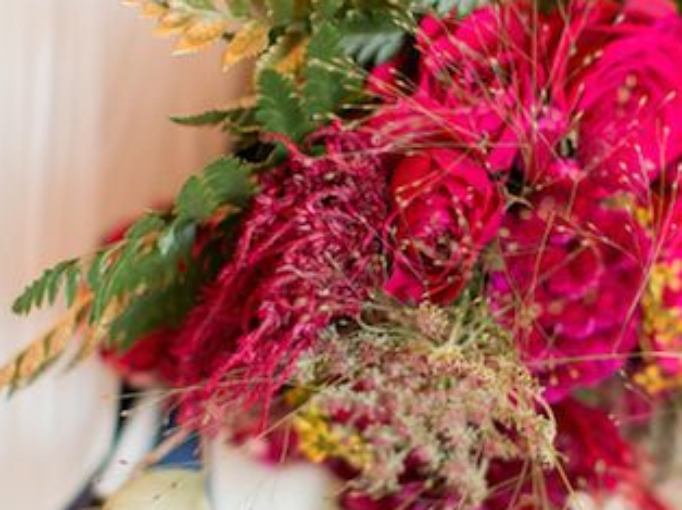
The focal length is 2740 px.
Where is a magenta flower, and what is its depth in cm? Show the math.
Position in the image: (572, 287)
Edge pixels: (563, 396), (574, 192)
Span in pixels = √((574 - 563)² + (396 - 192)²) = 204 px
Actual span ≈ 6.5 cm
Distance = focal length · actual span / span in pixels = 2740 · 6.5 / 204 = 87.3 cm
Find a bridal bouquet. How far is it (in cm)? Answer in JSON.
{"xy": [539, 263], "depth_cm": 86.7}
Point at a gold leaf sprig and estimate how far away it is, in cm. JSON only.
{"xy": [203, 1], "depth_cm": 86.4}
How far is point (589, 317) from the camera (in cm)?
87.5
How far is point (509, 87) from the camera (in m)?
0.862
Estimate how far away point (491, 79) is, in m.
0.873
